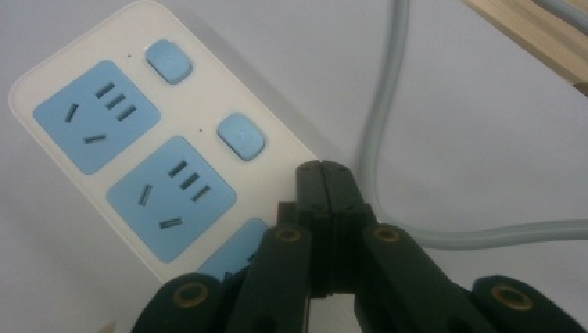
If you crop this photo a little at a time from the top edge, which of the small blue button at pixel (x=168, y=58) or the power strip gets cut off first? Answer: The small blue button
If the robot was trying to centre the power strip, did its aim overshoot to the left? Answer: No
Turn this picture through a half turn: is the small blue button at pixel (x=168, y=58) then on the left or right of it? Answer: Right
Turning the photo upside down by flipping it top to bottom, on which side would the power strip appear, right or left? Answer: Left
